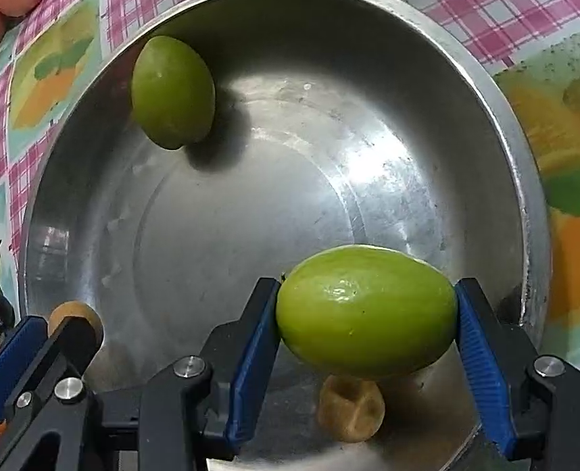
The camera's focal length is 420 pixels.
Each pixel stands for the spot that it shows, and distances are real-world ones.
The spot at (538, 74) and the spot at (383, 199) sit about 83 millimetres from each other.
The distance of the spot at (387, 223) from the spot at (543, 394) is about 94 millimetres.
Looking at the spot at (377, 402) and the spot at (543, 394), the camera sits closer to the spot at (543, 394).
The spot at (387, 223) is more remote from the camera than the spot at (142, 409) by 80 millimetres.
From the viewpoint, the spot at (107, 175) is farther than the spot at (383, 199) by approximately 54 millimetres.
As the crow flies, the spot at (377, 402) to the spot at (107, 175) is 172 millimetres.
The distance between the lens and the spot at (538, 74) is 136 millimetres.
